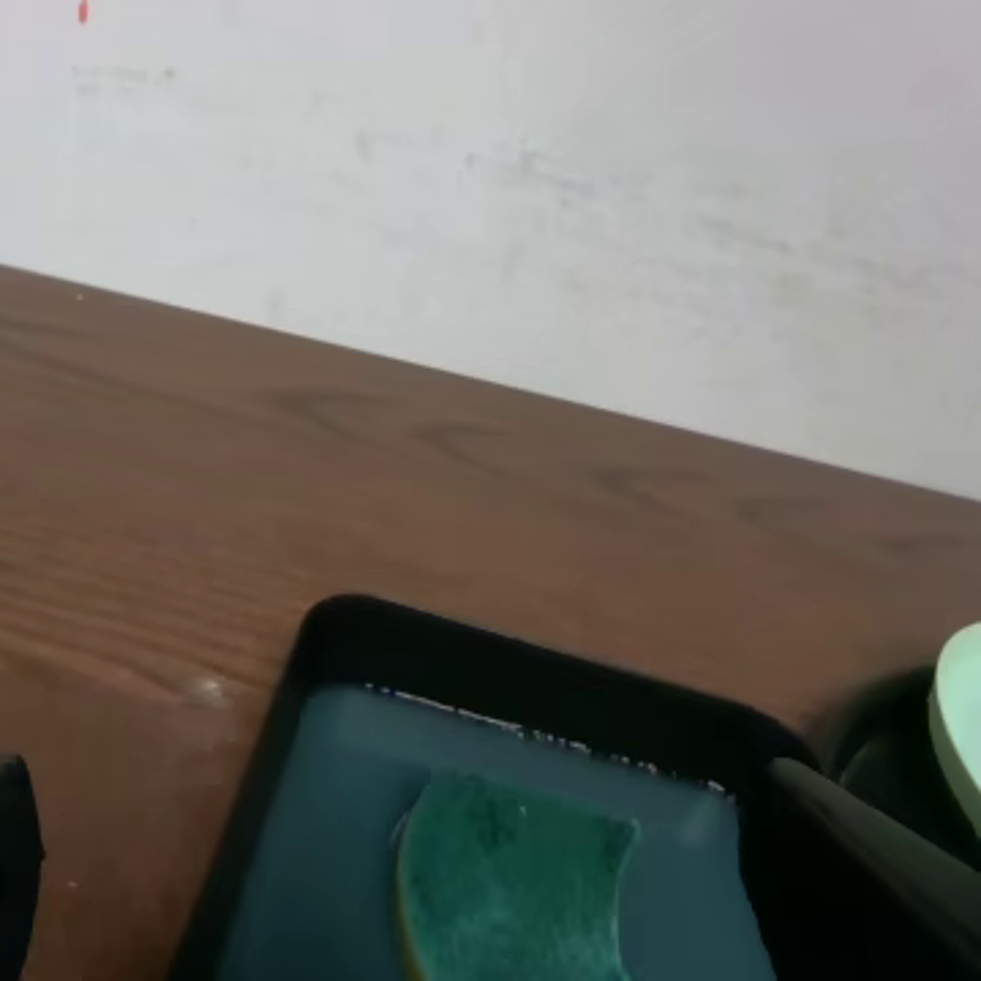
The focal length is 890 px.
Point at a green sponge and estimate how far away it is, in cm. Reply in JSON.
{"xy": [510, 857], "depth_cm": 26.1}
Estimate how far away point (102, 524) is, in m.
0.38
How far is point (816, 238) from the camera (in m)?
0.56
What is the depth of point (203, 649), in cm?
33.4
